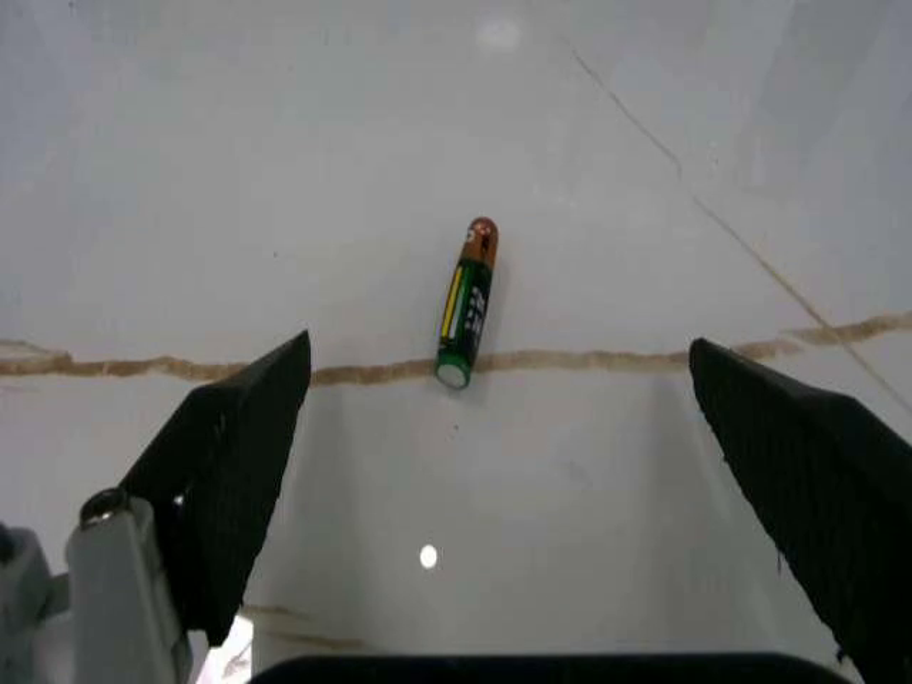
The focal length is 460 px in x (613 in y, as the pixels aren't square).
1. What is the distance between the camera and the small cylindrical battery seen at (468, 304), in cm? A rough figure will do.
13 centimeters.
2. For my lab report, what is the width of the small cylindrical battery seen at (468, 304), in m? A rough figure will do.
0.01 meters.
